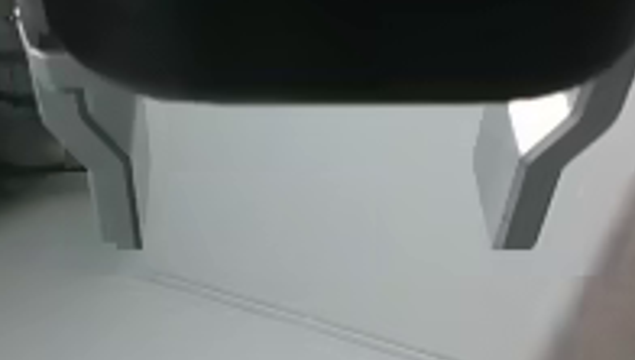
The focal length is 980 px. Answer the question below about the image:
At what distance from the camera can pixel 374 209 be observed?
164.6cm

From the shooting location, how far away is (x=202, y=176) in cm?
177.8

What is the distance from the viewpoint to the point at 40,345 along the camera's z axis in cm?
175.0

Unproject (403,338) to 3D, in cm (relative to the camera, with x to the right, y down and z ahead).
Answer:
(14.8, 27.6, 172.8)

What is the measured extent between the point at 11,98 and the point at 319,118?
857mm

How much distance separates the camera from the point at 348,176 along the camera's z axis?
5.382 feet

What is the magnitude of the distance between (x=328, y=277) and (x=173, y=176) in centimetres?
34.3

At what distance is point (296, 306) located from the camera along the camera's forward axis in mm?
1805

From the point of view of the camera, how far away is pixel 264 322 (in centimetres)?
182.1

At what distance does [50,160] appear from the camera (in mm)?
2180

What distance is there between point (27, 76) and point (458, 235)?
1.048 m

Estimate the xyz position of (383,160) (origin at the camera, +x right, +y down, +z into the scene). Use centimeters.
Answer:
(10.7, -3.1, 159.8)

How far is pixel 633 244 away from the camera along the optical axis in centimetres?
76.5

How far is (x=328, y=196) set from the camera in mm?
1674

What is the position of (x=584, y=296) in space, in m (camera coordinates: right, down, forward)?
(0.184, 0.081, 0.698)

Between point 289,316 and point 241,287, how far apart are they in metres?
0.107

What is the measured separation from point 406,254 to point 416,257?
1.7 centimetres

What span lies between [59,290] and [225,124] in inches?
19.95
